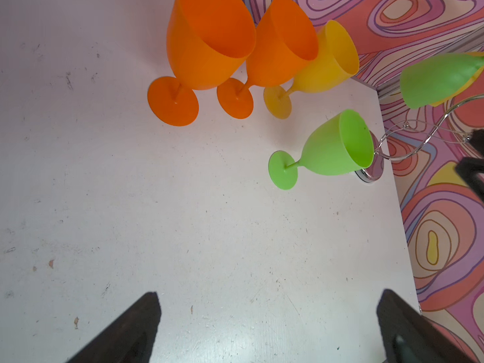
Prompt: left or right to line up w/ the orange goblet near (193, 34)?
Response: left

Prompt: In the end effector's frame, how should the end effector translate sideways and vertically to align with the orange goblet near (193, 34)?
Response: 6.0cm left / 10.6cm up

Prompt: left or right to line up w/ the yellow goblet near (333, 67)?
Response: right

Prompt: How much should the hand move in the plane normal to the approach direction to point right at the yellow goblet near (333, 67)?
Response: 10.6cm right / 7.8cm up

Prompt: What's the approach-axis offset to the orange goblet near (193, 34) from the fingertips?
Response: 16.9cm

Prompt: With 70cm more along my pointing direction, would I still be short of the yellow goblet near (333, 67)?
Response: no

